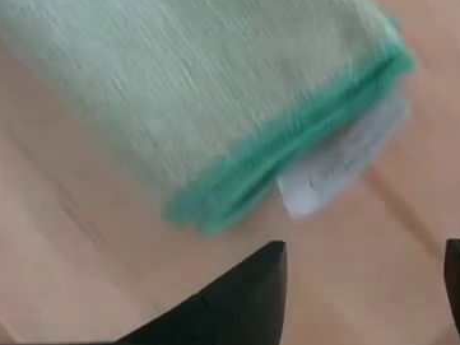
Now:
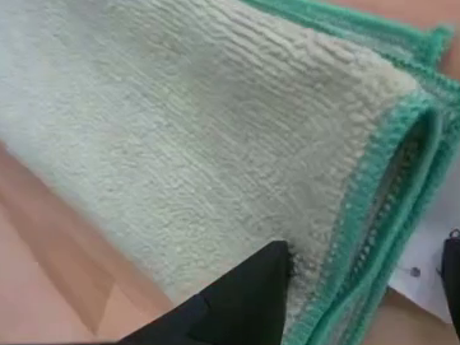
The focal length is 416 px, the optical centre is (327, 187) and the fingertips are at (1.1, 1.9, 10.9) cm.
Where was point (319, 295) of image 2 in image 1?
[252, 140]
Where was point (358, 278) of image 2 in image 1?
[280, 146]
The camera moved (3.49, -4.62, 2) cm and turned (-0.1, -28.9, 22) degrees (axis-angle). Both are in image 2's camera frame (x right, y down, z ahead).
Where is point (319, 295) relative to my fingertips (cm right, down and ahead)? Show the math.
Match in image 1: (252, 140)
Lens distortion: small
Corrected for the turn = (252, 140) rotated by (0.1, 28.9, -22) degrees = (449, 129)
Disparity in y = 129 − 295 = -166 px
Pixels from centre = 129 − 187 = -58 px
Depth = (focal length × move down − pixels from centre × move ahead) / disparity = (416 × (-4.62) − (-58) × 2) / (-166) = (-1921.92 − (-116)) / (-166) = -1805.92 / (-166) = 10.9 cm
Right of the camera = (x − centre x) × depth / focal length = (319 − 327) × 10.9 / 416 = -0.2 cm
Down from the camera = (y − centre y) × depth / focal length = (295 − 187) × 10.9 / 416 = 2.8 cm
From the fingertips = (right, down, depth) − fingertips = (-0.2, 2.8, 10.9) − (1.1, 1.9, 10.9) = (-1.3, 0.9, 0.0) cm
Between the fingers? yes
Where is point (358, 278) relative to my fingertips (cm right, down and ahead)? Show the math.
Match in image 1: (280, 146)
Lens distortion: small
Corrected for the turn = (280, 146) rotated by (0.1, 28.9, -22) degrees = (480, 122)
Disparity in y = 122 − 278 = -156 px
Pixels from centre = 122 − 187 = -65 px
Depth = (focal length × move down − pixels from centre × move ahead) / disparity = (416 × (-4.62) − (-65) × 2) / (-156) = (-1921.92 − (-130)) / (-156) = -1791.92 / (-156) = 11.5 cm
Right of the camera = (x − centre x) × depth / focal length = (358 − 327) × 11.5 / 416 = 0.9 cm
Down from the camera = (y − centre y) × depth / focal length = (278 − 187) × 11.5 / 416 = 2.5 cm
From the fingertips = (right, down, depth) − fingertips = (0.9, 2.5, 11.5) − (1.1, 1.9, 10.9) = (-0.2, 0.6, 0.6) cm
Between the fingers? yes
